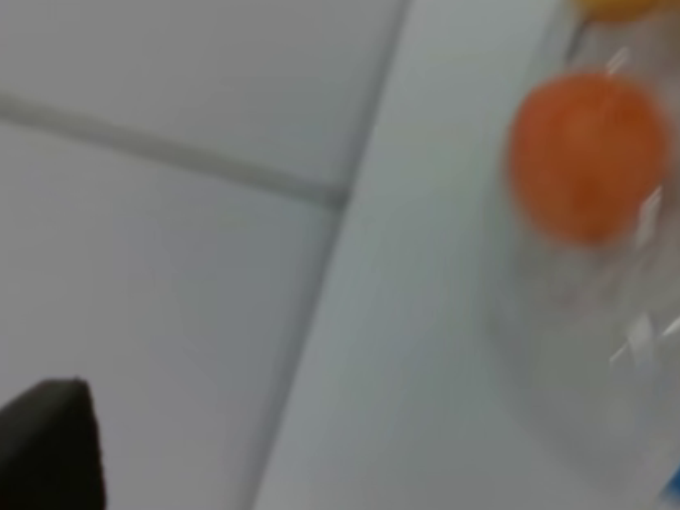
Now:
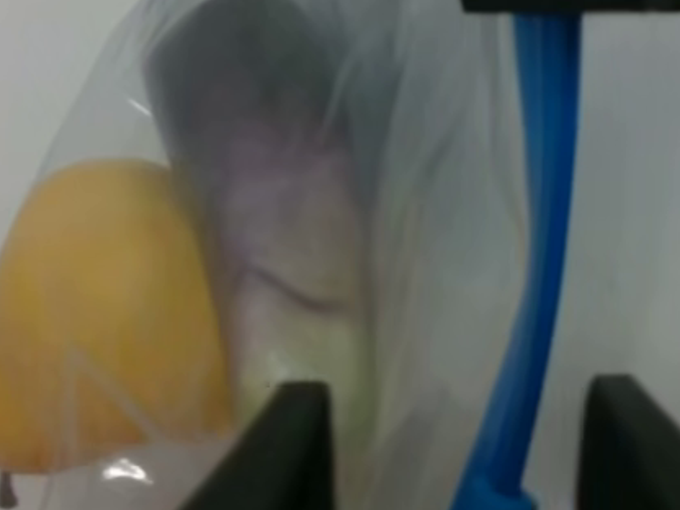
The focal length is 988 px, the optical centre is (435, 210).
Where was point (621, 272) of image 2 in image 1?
out of view
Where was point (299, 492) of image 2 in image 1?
on the gripper
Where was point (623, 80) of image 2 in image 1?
out of view
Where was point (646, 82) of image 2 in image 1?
out of view
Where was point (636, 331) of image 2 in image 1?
out of view
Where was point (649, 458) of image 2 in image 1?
on the gripper
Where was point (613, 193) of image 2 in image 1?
out of view
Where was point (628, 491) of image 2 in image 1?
on the gripper
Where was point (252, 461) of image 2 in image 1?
on the gripper
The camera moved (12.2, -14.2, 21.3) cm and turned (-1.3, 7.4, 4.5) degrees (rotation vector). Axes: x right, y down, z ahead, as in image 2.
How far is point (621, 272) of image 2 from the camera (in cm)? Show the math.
Same point in image 1: out of view, so can't triangulate
Depth ≈ 20.4 cm
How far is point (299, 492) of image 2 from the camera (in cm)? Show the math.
Same point in image 1: it moves with the camera, so can't triangulate
Depth ≈ 10.0 cm
